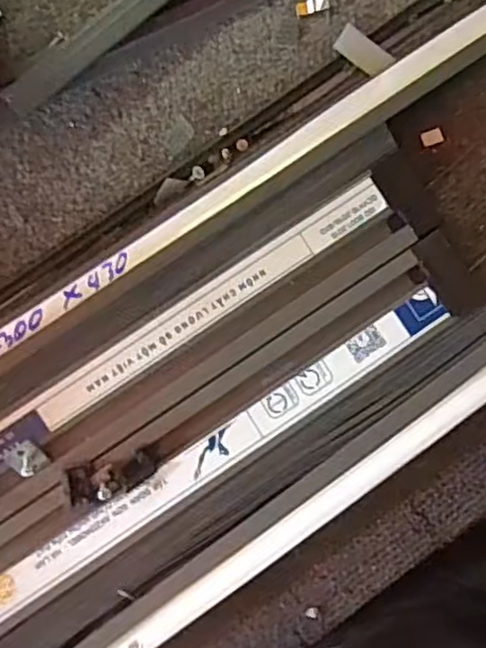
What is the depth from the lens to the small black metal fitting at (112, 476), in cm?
34.3
